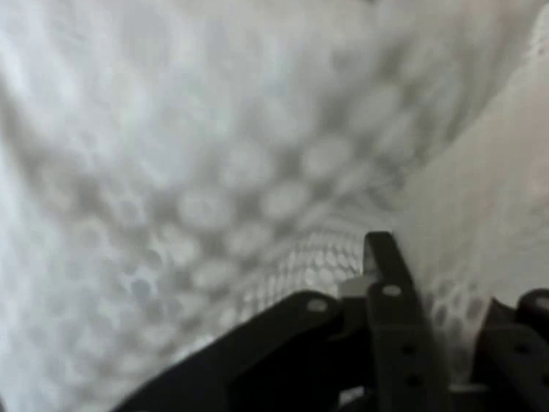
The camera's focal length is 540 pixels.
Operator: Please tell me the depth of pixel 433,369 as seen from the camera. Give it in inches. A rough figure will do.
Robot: 4 in
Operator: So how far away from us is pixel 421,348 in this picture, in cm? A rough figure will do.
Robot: 10 cm
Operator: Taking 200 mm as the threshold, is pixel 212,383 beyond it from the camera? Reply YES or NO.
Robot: NO
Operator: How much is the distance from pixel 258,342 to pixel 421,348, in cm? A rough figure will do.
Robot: 3 cm
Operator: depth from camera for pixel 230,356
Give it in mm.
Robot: 103 mm
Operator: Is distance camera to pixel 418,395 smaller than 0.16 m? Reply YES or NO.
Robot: YES
